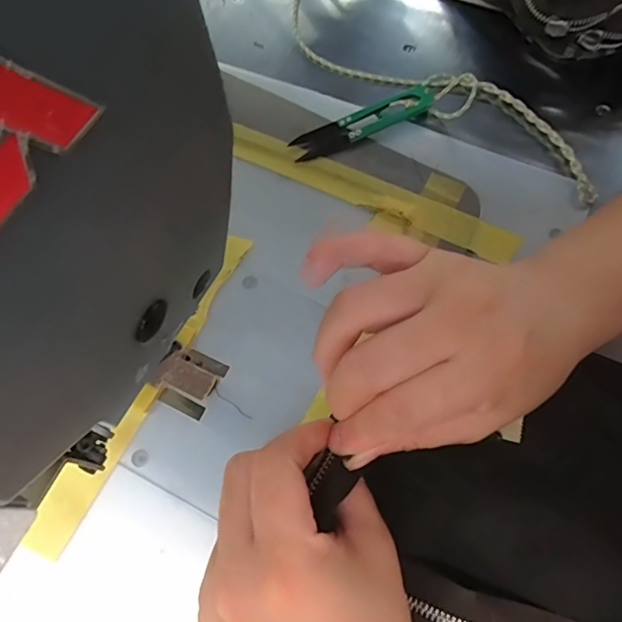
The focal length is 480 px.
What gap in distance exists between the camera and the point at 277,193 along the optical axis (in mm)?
320

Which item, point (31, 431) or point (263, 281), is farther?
point (263, 281)

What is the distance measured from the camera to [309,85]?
1.177ft

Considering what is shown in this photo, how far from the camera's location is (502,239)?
11.88 inches

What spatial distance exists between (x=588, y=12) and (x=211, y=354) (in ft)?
1.043

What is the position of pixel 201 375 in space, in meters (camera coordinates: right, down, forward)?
(-0.061, 0.036, 0.265)

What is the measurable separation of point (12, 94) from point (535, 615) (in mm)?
265

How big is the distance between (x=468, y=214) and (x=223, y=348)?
0.583ft

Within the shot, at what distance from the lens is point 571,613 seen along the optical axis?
0.218 meters

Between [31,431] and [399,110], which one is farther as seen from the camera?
[399,110]

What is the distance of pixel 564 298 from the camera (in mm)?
198

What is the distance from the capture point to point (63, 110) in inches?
3.13

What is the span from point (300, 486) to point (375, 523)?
0.138 feet

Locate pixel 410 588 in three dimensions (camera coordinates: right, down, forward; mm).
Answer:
(46, 128, 219)

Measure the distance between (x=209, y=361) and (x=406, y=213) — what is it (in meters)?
0.156

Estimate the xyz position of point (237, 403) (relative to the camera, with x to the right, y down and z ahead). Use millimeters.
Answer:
(-41, 51, 264)

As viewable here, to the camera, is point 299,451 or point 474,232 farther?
point 474,232

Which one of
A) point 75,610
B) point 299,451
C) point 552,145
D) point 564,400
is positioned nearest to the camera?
point 299,451

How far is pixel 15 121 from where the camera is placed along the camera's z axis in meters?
0.074

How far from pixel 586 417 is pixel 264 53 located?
13.35 inches

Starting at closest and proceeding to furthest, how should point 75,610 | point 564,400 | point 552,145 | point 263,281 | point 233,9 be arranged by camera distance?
point 75,610 < point 564,400 < point 263,281 < point 552,145 < point 233,9

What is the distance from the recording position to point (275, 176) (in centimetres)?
32.5

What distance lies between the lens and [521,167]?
323 mm
